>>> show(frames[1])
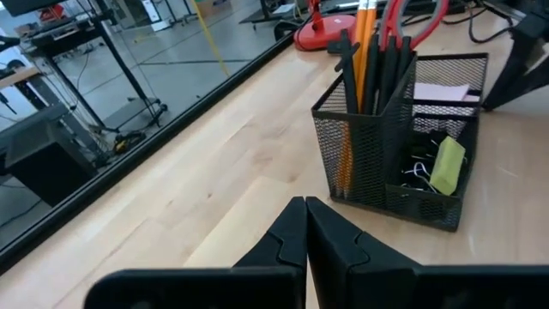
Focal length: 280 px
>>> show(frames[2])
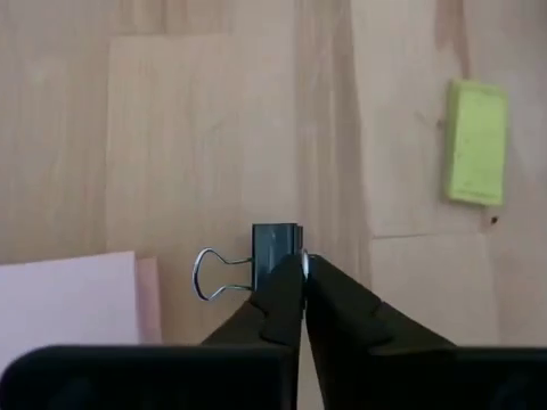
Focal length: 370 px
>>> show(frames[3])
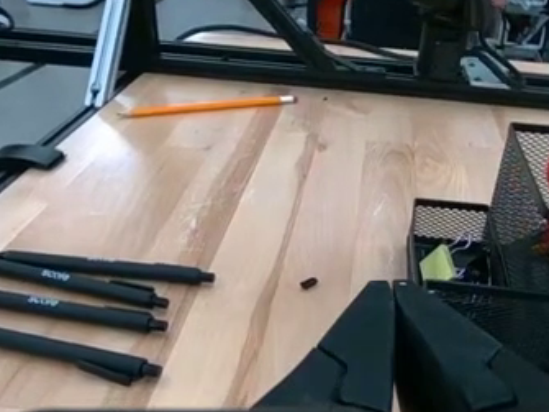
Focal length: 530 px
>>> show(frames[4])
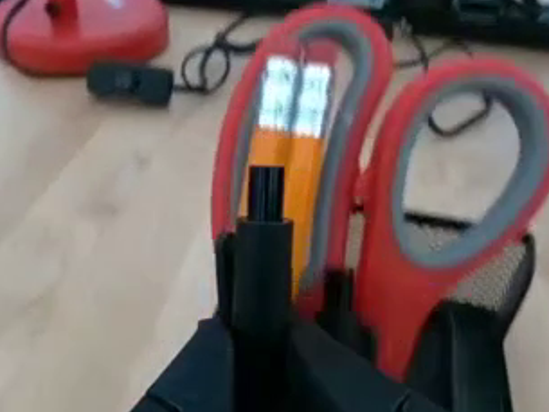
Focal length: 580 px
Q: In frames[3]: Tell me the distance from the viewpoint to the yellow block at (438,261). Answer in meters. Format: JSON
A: {"estimate_m": 0.316}
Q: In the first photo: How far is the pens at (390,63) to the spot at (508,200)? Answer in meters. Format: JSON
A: {"estimate_m": 0.146}
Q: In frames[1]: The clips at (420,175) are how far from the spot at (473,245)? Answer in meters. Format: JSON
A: {"estimate_m": 0.064}
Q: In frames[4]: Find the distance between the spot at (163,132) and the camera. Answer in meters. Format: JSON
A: {"estimate_m": 0.387}
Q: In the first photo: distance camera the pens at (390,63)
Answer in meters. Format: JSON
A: {"estimate_m": 0.233}
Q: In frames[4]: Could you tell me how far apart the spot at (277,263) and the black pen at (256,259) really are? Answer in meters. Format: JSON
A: {"estimate_m": 0.004}
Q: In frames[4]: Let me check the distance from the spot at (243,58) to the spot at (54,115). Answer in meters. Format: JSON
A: {"estimate_m": 0.169}
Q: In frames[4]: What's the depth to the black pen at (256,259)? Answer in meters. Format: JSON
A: {"estimate_m": 0.100}
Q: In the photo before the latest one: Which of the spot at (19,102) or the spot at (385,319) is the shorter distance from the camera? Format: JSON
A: {"estimate": "spot at (385,319)"}
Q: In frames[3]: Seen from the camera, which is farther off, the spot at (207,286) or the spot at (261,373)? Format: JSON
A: {"estimate": "spot at (207,286)"}
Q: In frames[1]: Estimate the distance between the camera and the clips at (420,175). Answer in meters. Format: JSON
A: {"estimate_m": 0.239}
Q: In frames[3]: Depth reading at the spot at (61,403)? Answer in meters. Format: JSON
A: {"estimate_m": 0.271}
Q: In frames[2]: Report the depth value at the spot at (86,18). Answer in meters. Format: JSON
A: {"estimate_m": 0.133}
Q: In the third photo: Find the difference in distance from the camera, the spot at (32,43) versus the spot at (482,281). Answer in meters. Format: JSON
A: {"estimate_m": 0.382}
